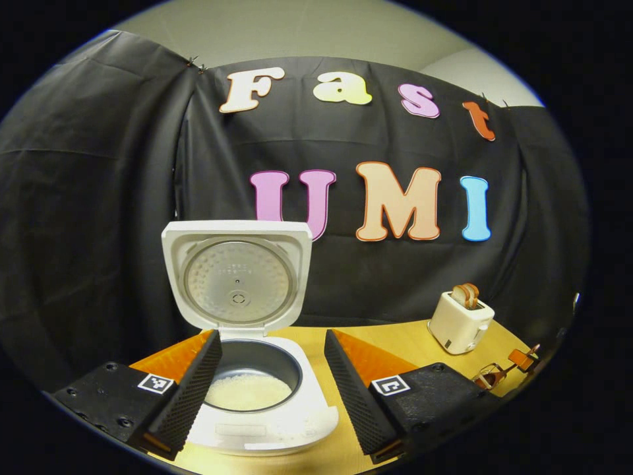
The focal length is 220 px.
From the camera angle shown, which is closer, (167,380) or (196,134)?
(167,380)

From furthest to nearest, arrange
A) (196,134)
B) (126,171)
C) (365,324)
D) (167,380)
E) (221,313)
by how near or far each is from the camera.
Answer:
1. (365,324)
2. (196,134)
3. (126,171)
4. (221,313)
5. (167,380)

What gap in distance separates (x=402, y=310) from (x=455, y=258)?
1.011 ft

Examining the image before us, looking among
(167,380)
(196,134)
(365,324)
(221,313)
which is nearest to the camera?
(167,380)

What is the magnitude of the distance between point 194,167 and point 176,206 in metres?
0.18

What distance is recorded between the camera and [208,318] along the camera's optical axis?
0.32m

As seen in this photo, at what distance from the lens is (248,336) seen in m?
0.35

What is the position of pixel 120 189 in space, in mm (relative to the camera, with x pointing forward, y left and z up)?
(402, 559, 169)

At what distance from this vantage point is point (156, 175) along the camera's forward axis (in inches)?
20.81

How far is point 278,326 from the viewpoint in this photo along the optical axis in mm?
364

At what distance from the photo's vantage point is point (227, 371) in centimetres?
32.2

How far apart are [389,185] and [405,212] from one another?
12.0cm

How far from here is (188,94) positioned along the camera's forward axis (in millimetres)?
571

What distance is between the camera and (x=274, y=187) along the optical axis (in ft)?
2.30

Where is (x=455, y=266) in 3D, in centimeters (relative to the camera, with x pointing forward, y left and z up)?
(68.9, -55.3, -12.2)

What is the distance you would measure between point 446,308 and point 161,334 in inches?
38.71

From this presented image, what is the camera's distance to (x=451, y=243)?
0.69m

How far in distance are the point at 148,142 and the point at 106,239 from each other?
39.4 cm

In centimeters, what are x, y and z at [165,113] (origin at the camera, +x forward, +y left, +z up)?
(49.9, 52.7, 54.4)

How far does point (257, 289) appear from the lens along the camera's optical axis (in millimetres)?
328

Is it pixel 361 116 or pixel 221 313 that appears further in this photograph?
pixel 361 116

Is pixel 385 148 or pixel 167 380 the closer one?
pixel 167 380

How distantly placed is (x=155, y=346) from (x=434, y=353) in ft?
3.17
